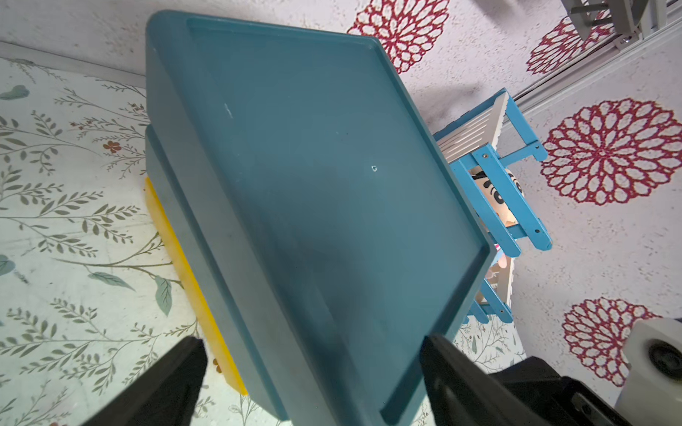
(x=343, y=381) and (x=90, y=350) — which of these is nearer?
(x=343, y=381)

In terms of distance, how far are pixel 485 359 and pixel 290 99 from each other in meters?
0.619

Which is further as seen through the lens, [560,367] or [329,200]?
[560,367]

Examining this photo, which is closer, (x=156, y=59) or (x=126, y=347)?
(x=156, y=59)

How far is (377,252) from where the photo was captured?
0.144 m

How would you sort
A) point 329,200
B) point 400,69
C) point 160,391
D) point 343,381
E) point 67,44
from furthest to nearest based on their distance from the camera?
point 400,69
point 67,44
point 329,200
point 343,381
point 160,391

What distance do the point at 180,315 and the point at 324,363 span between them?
0.738 ft

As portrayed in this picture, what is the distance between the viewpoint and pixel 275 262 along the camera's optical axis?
0.103 meters

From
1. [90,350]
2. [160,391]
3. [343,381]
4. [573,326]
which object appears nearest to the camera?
[160,391]

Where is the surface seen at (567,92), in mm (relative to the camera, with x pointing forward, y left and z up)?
(656, -551, 278)

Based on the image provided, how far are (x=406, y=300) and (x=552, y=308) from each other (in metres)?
0.752

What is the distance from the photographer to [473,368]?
76mm

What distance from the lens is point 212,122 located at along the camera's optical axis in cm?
10.6

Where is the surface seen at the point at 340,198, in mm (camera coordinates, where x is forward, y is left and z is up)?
(140, 1, 8)

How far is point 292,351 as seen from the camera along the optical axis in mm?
110

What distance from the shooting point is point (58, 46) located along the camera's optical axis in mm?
259

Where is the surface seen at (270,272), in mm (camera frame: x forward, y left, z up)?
(102, 30, -23)

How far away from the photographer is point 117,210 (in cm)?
24.6

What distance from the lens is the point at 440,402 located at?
0.288 feet

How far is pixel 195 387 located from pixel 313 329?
0.045 meters

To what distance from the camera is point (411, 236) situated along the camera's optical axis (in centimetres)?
16.7

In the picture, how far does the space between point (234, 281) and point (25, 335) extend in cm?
21.6

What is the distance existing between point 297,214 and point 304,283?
0.032 meters
